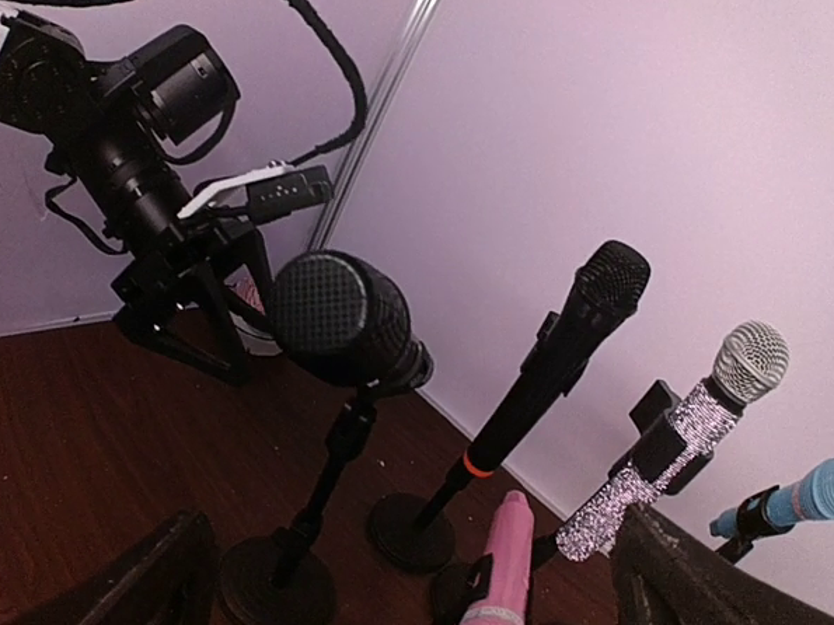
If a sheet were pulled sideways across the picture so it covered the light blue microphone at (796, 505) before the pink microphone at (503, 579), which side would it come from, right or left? Right
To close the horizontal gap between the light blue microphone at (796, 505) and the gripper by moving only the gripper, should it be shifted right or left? Right
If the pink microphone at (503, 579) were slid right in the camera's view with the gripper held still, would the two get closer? No
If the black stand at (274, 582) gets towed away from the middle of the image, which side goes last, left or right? Right
